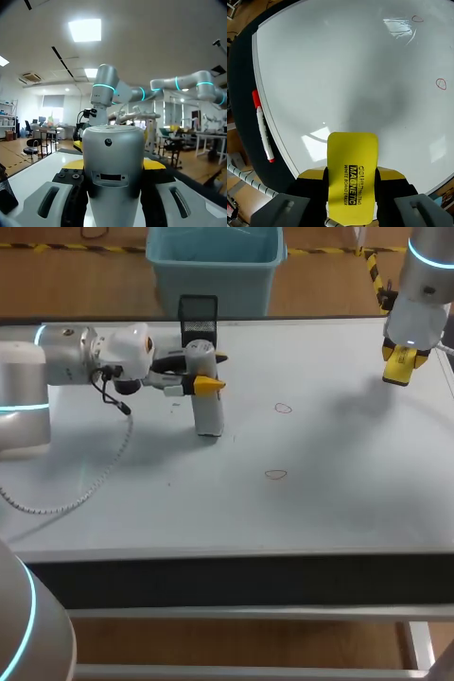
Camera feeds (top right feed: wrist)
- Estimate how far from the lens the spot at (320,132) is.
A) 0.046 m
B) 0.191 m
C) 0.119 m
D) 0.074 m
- B
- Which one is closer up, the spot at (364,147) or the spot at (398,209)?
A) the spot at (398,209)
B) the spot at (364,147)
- A
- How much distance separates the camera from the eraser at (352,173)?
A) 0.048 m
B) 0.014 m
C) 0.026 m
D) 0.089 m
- D
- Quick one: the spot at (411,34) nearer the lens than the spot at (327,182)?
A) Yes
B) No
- B
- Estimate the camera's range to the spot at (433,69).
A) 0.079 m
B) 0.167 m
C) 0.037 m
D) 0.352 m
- B
